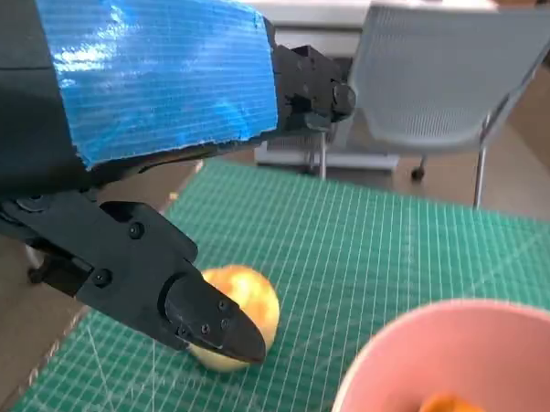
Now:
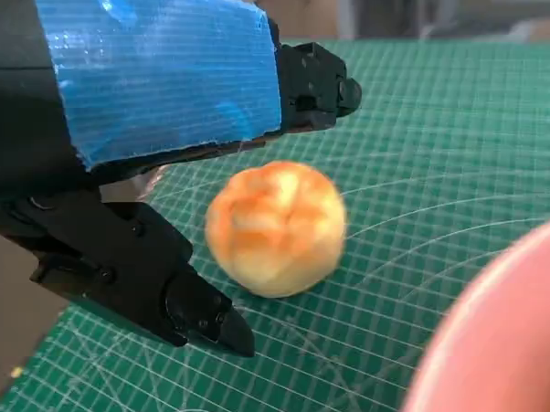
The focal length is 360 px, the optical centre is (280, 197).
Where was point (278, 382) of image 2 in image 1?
out of view
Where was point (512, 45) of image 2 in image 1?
[381, 193]
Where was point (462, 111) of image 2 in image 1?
[349, 235]
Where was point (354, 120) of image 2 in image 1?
[280, 235]
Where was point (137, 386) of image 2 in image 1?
out of view
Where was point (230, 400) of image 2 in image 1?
out of view
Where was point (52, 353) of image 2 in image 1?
out of view
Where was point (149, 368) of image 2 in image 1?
out of view
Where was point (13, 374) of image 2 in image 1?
out of view
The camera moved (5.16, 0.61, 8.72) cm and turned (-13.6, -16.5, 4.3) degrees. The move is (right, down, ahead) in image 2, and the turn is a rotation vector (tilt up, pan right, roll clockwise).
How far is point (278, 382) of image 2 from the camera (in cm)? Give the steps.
Match in image 1: out of view, so can't triangulate
Depth by eye ≈ 17.6 cm
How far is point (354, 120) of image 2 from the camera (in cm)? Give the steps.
Match in image 1: (280, 235)
Lens distortion: small
Without the rotation = (280, 235) rotated by (13.6, 16.5, -4.3) degrees = (387, 144)
Parallax in x = 387 − 354 = 33 px
Pixels from centre = 387 − 280 = 107 px
Depth = (focal length × move right − pixels from centre × move ahead) ÷ parallax = (360 × 5.16 − 107 × 8.72) ÷ 33 = (1857.6 − 933.04) ÷ 33 = 924.56 ÷ 33 = 28.0 cm
